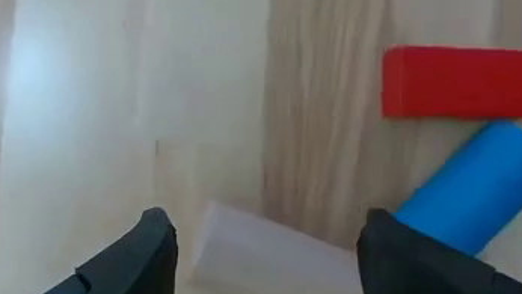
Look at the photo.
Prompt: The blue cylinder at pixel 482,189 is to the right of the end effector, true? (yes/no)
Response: yes

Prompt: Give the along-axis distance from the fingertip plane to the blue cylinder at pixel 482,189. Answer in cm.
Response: around 5.6 cm

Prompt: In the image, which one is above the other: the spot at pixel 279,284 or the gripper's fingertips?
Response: the gripper's fingertips

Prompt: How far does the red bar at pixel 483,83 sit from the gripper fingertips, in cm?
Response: around 11.6 cm

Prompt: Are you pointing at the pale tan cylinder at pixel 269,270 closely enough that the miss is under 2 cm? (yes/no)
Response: no

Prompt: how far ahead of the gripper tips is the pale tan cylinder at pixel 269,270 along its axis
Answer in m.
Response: around 0.052 m

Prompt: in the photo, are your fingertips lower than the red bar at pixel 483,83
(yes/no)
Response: yes

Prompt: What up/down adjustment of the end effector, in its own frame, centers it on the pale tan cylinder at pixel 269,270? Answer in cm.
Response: down 4.4 cm

